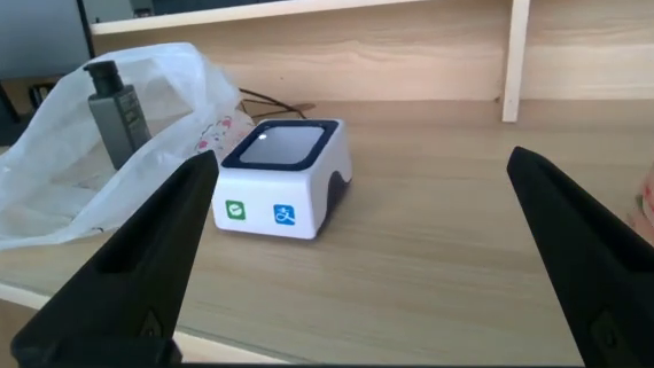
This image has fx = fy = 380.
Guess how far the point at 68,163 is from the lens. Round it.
Its depth is about 50 centimetres.
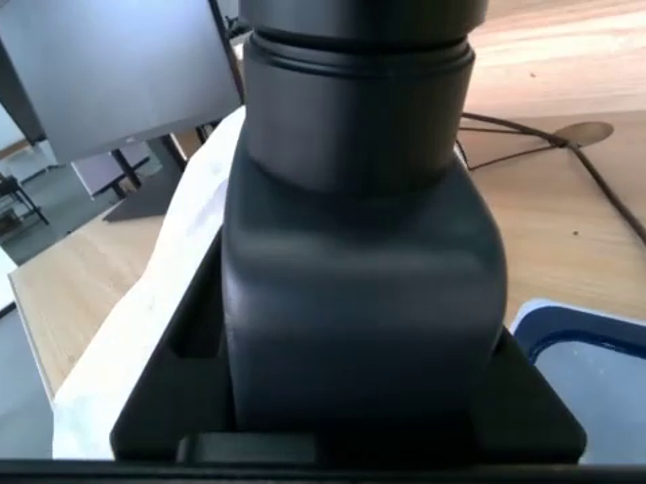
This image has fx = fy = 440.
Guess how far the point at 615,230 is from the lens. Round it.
Its depth is about 31 centimetres.
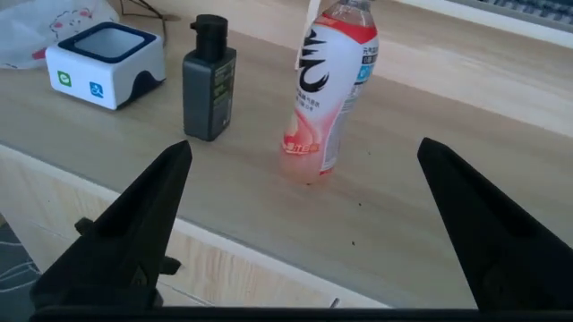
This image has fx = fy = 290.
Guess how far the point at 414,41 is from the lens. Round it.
Its depth is about 55 centimetres.
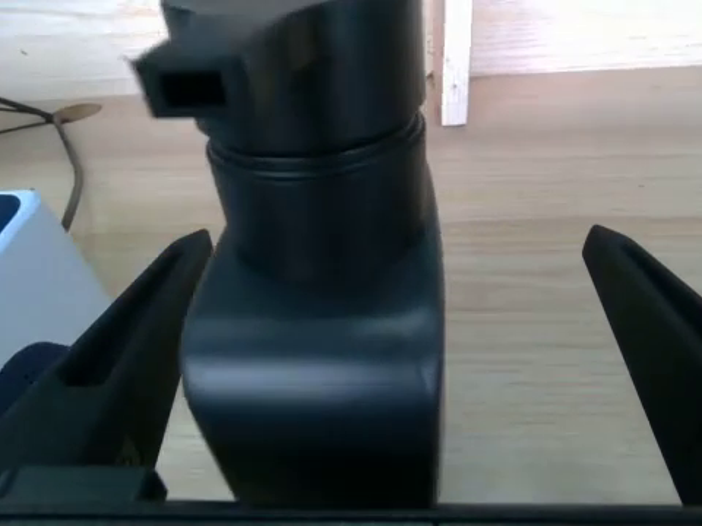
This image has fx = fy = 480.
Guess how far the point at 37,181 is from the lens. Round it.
Its depth is about 35 centimetres.
